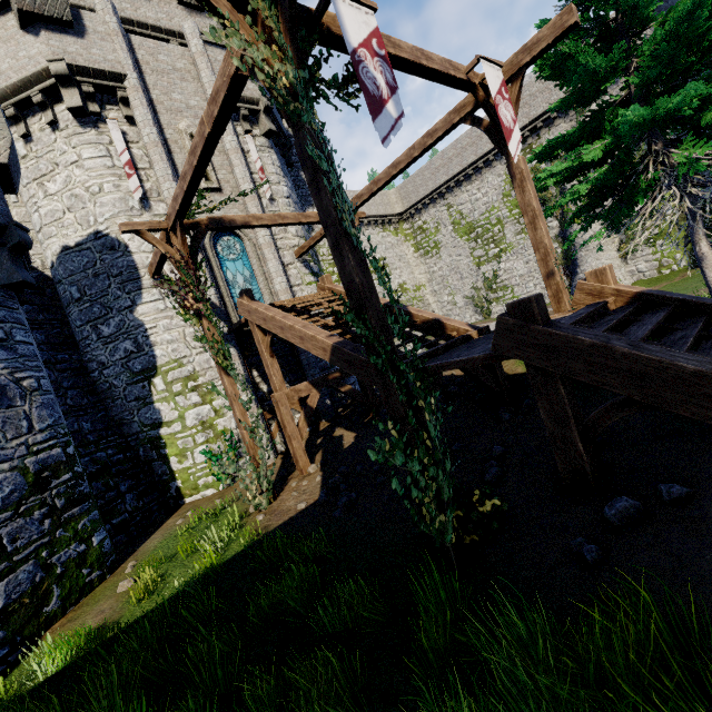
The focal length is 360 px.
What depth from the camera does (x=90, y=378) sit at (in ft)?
40.2

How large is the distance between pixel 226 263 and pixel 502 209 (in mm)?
25432

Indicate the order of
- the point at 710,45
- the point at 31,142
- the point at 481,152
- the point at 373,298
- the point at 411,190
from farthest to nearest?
the point at 411,190 > the point at 481,152 > the point at 31,142 > the point at 710,45 > the point at 373,298

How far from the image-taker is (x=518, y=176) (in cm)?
803

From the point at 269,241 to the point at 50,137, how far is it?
24.7 ft

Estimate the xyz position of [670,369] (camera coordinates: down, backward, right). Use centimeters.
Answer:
(14, -353, 311)

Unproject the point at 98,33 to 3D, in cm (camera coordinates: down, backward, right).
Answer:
(-1074, -1188, -859)

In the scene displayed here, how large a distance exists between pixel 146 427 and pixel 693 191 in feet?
53.4

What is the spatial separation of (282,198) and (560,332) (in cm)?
1442

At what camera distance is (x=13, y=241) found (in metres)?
8.23

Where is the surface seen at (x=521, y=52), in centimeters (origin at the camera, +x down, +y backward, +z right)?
(-624, -733, 340)

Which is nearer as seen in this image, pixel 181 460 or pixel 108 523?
pixel 108 523

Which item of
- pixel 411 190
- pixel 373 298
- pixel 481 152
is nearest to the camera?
pixel 373 298

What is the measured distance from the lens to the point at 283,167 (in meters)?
17.0

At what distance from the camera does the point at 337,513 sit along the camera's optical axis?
24.1 ft

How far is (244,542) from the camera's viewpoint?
768 centimetres

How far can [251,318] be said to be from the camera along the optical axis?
10289 mm

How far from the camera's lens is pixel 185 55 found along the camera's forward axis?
46.2ft

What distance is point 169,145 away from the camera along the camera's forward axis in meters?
13.1

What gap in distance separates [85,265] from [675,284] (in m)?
29.5

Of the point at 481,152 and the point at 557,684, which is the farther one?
the point at 481,152

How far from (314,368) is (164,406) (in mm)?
5499

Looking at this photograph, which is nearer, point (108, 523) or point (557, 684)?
point (557, 684)
